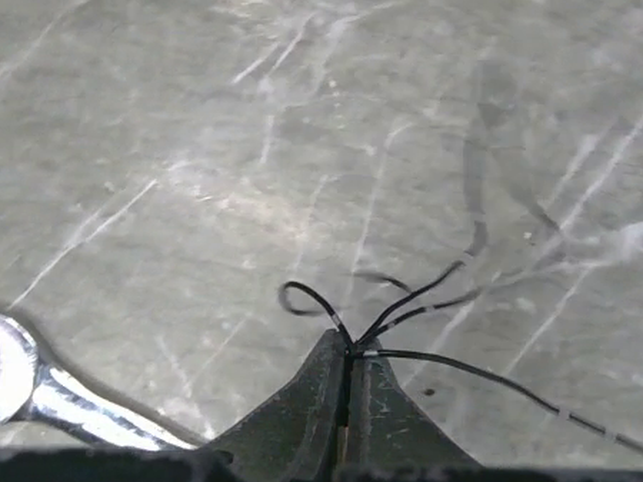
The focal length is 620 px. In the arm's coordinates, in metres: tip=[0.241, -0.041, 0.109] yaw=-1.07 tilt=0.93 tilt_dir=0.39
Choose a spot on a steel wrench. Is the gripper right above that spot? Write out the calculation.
Steel wrench: pixel (32, 392)
Spot straight below the gripper: (330, 327)
Gap right in the image: about -0.114 m
Gap up in the image: about -0.024 m
Image right, in the arm's axes = (cos(yaw), sin(yaw)) = (cos(-1.07), sin(-1.07)) = (0.480, -0.877)
Image up, in the arm's axes = (-sin(yaw), cos(yaw)) = (0.877, 0.480)
Move = gap right * image right + gap up * image up = -0.114 * (0.480, -0.877) + (-0.024) * (0.877, 0.480) = (-0.076, 0.088) m
Target = tip + move = (0.241, -0.041) + (-0.076, 0.088) = (0.165, 0.047) m
Length of the move = sqrt((-0.076)^2 + 0.088^2) = 0.116 m
Lined up (within 0.02 m)? 0.116 >= 0.02, so no
